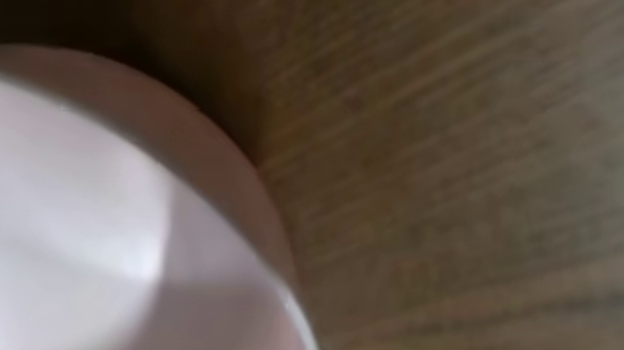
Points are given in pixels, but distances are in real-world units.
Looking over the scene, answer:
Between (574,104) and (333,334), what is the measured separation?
7.0cm

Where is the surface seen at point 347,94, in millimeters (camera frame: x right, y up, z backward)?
(6, 15, -124)

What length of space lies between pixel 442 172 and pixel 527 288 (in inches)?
1.29

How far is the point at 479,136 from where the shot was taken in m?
0.126

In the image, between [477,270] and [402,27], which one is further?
[477,270]

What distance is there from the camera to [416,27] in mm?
118

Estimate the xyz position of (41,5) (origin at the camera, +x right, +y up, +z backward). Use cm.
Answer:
(-5.1, 3.2, -12.0)

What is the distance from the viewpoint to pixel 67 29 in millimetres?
122

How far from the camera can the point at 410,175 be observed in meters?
0.131

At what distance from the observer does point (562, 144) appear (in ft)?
0.413

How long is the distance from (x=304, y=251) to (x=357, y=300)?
0.055 ft

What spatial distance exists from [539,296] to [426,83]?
0.175 feet

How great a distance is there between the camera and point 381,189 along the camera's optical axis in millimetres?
133

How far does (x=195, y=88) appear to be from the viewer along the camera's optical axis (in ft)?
0.412

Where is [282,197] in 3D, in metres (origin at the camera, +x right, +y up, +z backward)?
(-0.006, -0.005, -0.134)

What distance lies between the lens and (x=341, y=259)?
141 mm

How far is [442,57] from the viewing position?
0.394ft

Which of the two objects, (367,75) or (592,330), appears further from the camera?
(592,330)
